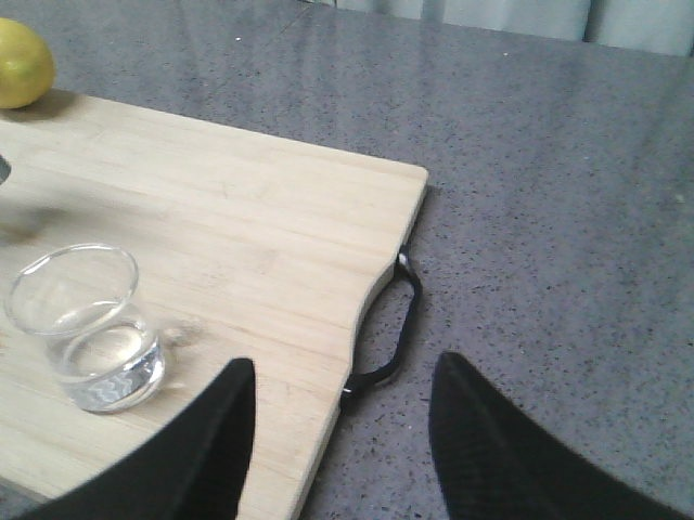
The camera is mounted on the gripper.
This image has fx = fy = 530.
(1) How far is the lemon at pixel x=27, y=69 laterally from where the fingertips are (m)? Round it. Tell me briefly.
Solution: Approximately 0.23m to the left.
(2) I'd like to know the vertical offset, gripper frame, from my fingers' line to the lemon at pixel x=27, y=69. [m] Round it. Tell me briefly.
Solution: Just 0.06m up.
(3) what's the forward distance to the lemon at pixel x=27, y=69 from the fingertips along the gripper's axis
[m] Round it. Tell me briefly.
Solution: 0.31m in the pointing direction.
